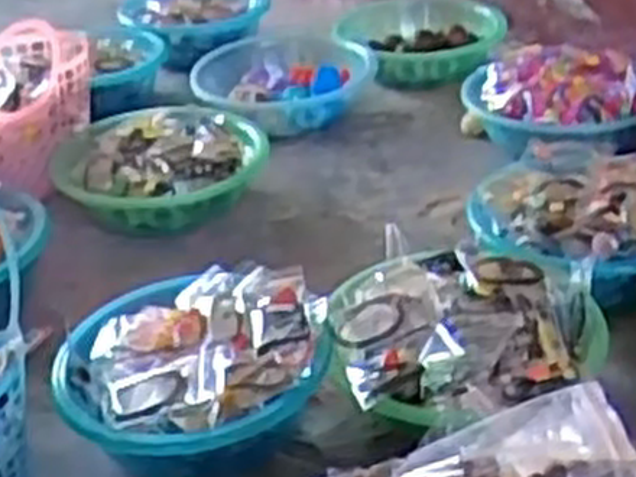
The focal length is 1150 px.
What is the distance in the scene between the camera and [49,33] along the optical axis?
144.6 cm

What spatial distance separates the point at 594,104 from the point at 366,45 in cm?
45.9

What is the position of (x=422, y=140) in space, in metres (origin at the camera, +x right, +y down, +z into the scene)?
(0.136, -0.126, 1.488)

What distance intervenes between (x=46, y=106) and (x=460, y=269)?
57.3cm

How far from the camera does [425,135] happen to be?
4.911ft

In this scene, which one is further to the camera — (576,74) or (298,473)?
(576,74)

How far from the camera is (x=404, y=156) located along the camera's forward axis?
1448 mm

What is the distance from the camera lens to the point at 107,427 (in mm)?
903

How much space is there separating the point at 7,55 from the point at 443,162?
1.815ft

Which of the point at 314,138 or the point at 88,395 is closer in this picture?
the point at 88,395

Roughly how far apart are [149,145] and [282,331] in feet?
1.42

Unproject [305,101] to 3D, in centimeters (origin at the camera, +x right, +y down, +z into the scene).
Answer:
(-1.6, -17.5, 148.0)

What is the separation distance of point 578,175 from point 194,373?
1.505 feet

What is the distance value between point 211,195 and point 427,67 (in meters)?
0.44

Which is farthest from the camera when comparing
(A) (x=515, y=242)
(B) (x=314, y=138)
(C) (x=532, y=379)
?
(B) (x=314, y=138)

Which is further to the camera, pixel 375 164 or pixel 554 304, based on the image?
pixel 375 164

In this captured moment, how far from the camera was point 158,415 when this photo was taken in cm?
90.2

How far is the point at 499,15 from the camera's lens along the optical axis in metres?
1.66

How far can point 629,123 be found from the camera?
1326 mm

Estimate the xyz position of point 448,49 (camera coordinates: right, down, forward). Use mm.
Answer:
(180, -259, 1576)

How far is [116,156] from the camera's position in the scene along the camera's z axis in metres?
1.33

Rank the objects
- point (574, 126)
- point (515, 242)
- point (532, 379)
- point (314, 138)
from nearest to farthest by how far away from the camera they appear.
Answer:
point (532, 379) → point (515, 242) → point (574, 126) → point (314, 138)

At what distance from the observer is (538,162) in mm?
1208
